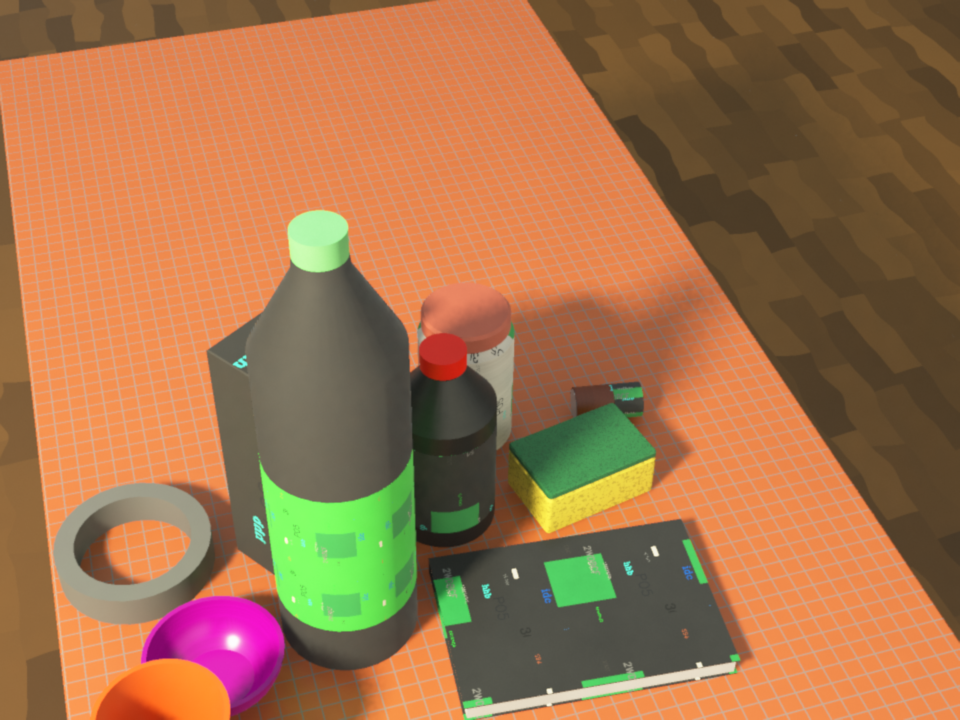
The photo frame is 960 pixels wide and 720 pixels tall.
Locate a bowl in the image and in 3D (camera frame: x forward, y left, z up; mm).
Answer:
[223,644], at (902, 161, -179)

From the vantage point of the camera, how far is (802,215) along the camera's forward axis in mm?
2463

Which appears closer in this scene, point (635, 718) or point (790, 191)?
point (635, 718)

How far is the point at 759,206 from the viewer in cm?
248.1

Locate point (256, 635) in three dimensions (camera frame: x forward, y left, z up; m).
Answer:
(0.897, 0.140, -0.172)

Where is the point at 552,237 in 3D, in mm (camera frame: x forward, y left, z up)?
(1226, -62, 105)

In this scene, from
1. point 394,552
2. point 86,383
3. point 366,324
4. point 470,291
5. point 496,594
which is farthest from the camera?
point 86,383

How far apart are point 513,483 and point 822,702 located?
0.255 meters

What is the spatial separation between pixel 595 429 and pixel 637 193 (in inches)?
13.57

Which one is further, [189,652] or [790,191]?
[790,191]

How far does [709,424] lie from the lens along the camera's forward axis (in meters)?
1.060

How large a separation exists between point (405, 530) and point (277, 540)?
0.246ft

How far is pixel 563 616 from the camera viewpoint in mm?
911

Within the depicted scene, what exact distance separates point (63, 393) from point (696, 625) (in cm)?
50.2

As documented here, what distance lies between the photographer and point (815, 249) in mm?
2393

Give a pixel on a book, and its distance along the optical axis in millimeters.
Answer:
(578, 619), 909 millimeters

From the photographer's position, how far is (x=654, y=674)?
0.879m

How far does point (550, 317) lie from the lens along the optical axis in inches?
45.22

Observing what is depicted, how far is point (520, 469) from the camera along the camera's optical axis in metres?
0.983
